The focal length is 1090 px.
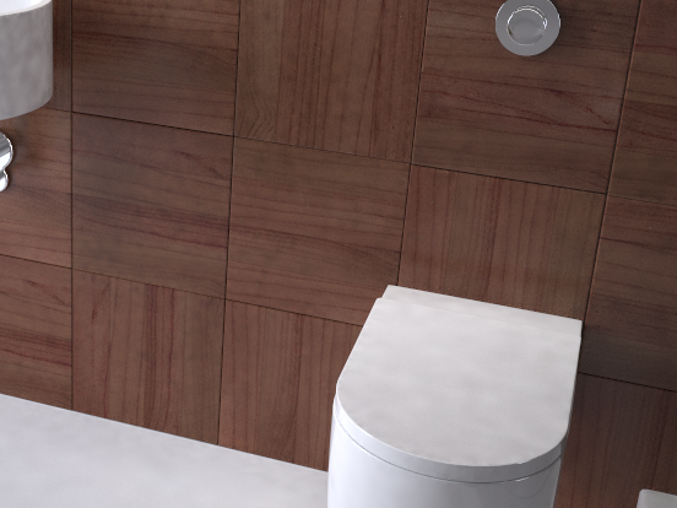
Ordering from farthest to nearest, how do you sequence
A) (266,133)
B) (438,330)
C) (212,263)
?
(212,263), (266,133), (438,330)

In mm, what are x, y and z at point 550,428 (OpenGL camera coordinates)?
(278, -230, -1488)

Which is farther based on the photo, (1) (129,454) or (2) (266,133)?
(1) (129,454)

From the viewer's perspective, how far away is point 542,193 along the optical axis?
180 centimetres

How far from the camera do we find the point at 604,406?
6.23 feet

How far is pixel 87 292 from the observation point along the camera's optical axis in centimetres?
209

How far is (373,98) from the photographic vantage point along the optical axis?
71.2 inches

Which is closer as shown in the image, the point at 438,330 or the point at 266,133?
the point at 438,330

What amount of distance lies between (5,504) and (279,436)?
0.52 metres

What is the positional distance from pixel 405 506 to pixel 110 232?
0.87 meters

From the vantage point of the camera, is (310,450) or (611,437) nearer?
(611,437)

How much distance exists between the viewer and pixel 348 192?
1.88 metres

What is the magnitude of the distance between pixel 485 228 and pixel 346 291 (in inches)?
10.9

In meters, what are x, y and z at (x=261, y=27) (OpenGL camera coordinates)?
(-0.13, 0.38, -1.81)

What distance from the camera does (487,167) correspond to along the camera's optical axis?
180cm

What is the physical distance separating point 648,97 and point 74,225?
41.5 inches

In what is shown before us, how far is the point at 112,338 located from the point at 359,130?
0.67 m

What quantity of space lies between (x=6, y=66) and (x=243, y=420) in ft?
2.74

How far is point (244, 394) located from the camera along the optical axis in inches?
82.1

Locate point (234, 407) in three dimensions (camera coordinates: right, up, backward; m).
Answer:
(-0.20, -0.29, -2.11)

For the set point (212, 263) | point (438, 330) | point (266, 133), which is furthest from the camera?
point (212, 263)

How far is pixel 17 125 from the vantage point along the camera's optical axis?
200cm

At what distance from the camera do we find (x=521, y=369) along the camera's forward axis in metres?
1.63
